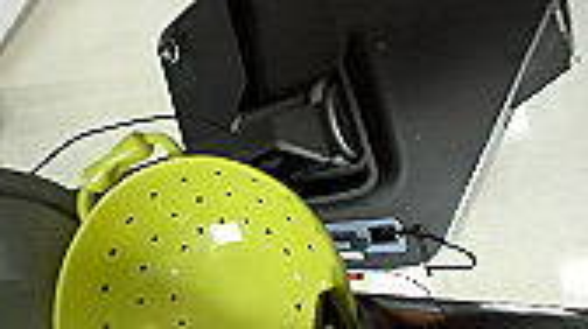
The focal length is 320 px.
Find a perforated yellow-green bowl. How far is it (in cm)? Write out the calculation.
Location: (204, 253)
Edge pixels: (75, 241), (327, 241)
Size in the image = 327 - 75 = 252 px
Actual size: about 12.1 cm
Depth = focal length * actual size / size in the image = 320 * 12.1 / 252 = 15.4 cm
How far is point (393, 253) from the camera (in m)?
0.452
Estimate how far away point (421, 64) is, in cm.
39.5
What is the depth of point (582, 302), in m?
0.642
